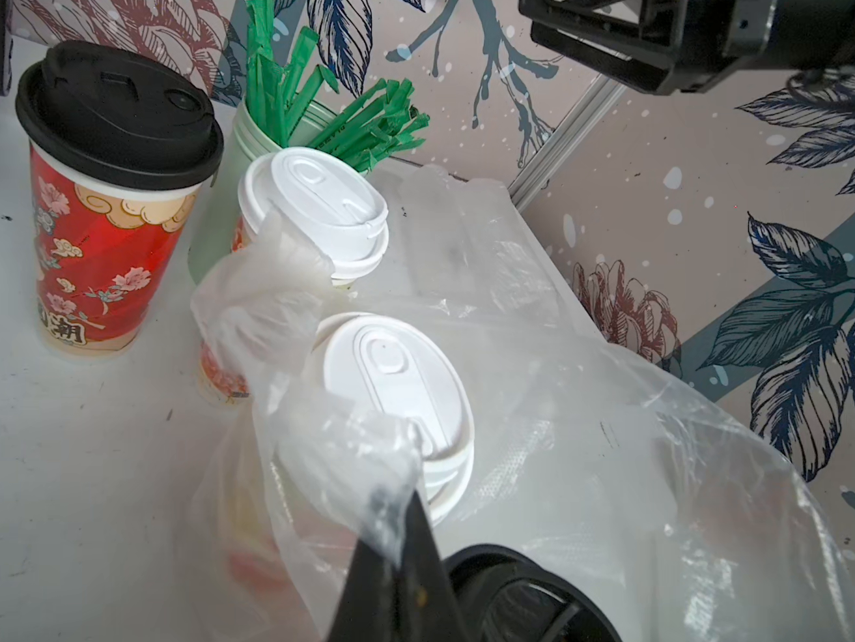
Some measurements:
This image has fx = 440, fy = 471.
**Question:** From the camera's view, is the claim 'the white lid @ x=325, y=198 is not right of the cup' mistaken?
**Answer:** Yes.

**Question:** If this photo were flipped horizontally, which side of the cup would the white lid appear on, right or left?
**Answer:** Left.

